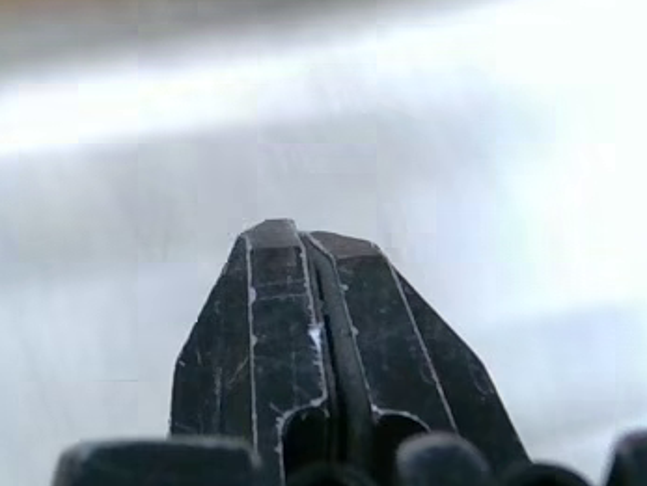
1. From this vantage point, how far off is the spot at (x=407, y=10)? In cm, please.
Around 15.7 centimetres
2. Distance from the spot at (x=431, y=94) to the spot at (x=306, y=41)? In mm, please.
Around 28 millimetres
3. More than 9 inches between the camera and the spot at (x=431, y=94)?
Nope
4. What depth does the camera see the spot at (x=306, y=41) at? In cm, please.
Around 15.2 centimetres
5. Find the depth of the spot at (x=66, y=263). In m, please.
Around 0.129 metres
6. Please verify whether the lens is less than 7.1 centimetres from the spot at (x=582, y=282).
Nope
